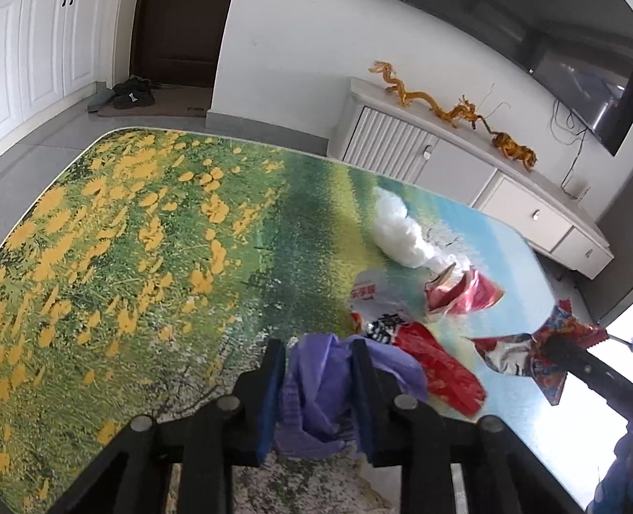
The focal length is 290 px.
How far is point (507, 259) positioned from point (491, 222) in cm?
7.1

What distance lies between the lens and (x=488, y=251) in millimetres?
291

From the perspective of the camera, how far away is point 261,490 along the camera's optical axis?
101 mm

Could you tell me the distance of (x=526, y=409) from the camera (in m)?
0.16

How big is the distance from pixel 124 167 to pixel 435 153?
100.0cm

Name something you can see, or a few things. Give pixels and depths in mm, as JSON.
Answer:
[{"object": "crumpled purple plastic bag", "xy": [317, 398], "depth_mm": 93}, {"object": "white plastic bag", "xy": [400, 232], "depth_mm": 213}, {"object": "pink-red wrapper", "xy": [459, 293], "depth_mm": 188}, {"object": "flower-print rug", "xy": [131, 236], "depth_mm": 177}, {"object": "pale TV cabinet", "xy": [464, 160], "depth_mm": 955}, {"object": "red-and-white packet", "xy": [417, 346], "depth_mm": 163}]

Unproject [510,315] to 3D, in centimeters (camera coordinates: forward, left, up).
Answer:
(23.1, -18.6, -5.4)

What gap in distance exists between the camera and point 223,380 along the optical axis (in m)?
0.14

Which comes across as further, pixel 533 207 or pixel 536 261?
pixel 533 207

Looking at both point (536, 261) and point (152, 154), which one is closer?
point (152, 154)

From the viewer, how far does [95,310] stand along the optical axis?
0.14 metres

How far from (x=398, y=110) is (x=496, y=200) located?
579mm

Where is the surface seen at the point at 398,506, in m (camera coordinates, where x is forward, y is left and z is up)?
(0.106, -0.043, -0.130)

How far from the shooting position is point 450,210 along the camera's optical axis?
0.32 m

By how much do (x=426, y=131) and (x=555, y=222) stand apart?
834mm

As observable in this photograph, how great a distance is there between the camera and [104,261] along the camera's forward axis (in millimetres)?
158

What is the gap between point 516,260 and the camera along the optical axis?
0.994 feet
